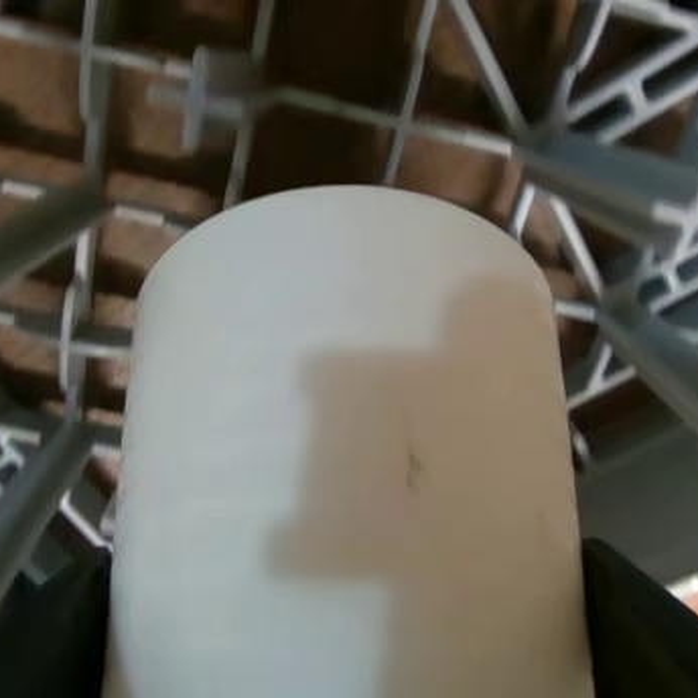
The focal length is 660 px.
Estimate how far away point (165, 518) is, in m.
0.075
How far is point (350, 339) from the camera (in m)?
0.075
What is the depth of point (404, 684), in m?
0.065
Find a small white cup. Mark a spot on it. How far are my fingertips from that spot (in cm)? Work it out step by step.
Where the fingertips would meet: pixel (331, 604), depth ≈ 9.5 cm
Small white cup: pixel (350, 467), depth ≈ 7.0 cm
Forward = object depth − fingertip depth = 7.0 − 9.5 = -2.5 cm
Right of the fingertips ≈ 0.2 cm
Down from the fingertips ≈ -2.4 cm
Distance = √(forward² + right² + down²) = √((-2.5)² + 0.2² + (-2.4)²) = 3.5 cm
